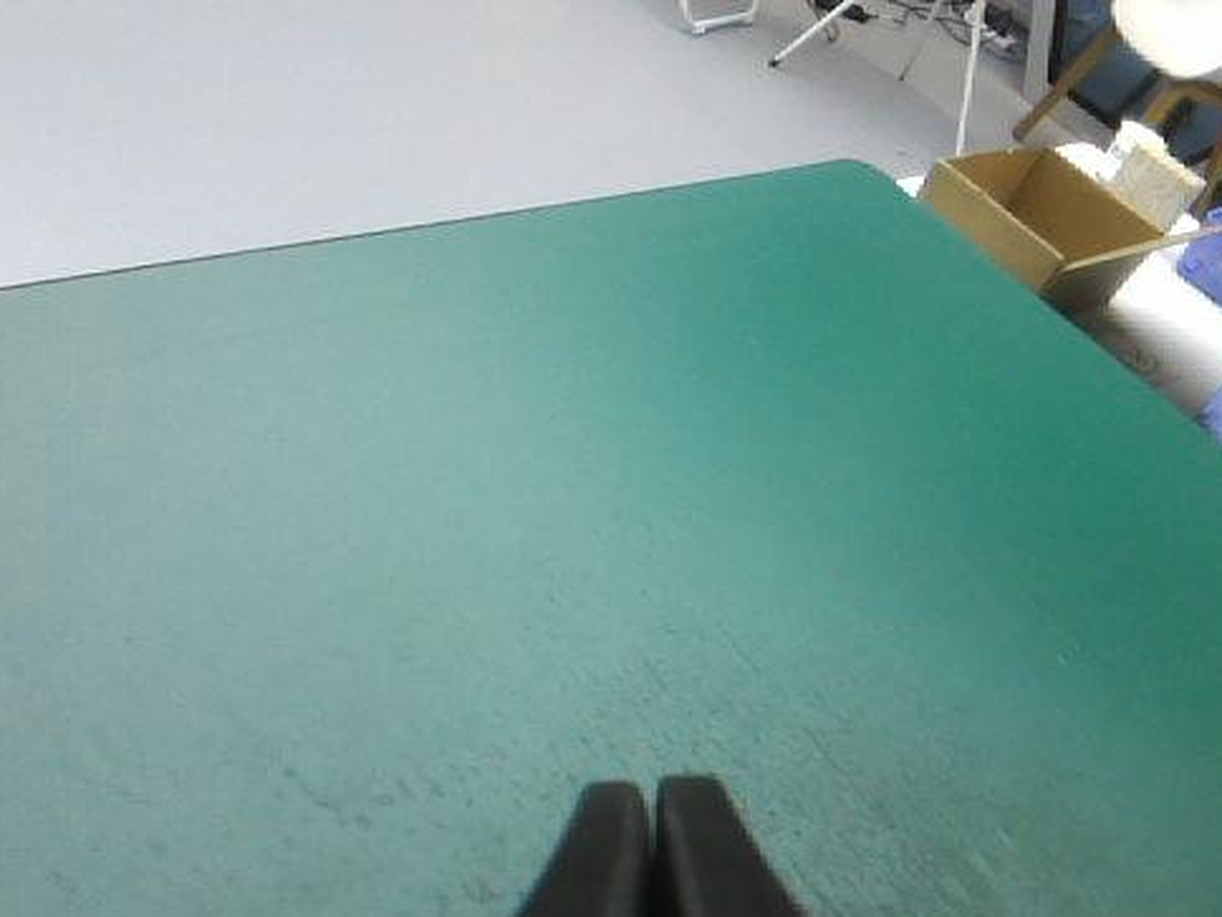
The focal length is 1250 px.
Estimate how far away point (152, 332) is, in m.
0.539
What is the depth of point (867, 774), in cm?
50.6
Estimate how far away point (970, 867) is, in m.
0.490
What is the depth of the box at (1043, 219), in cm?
141.5
